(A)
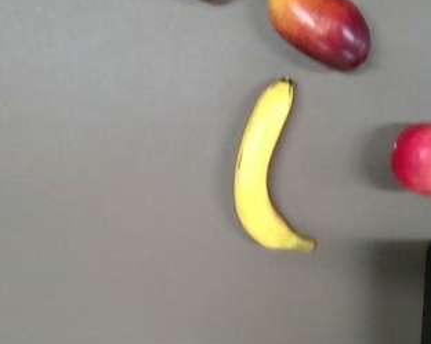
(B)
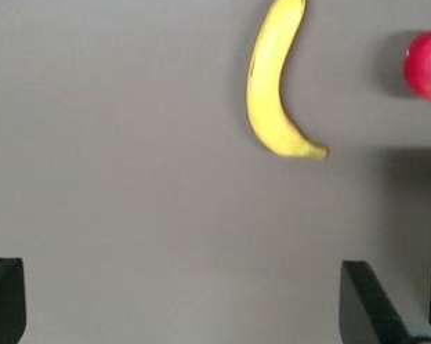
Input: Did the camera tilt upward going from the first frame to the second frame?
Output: no
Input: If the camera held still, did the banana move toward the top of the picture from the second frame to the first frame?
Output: no
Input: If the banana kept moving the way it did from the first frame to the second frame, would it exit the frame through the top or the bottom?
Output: the top
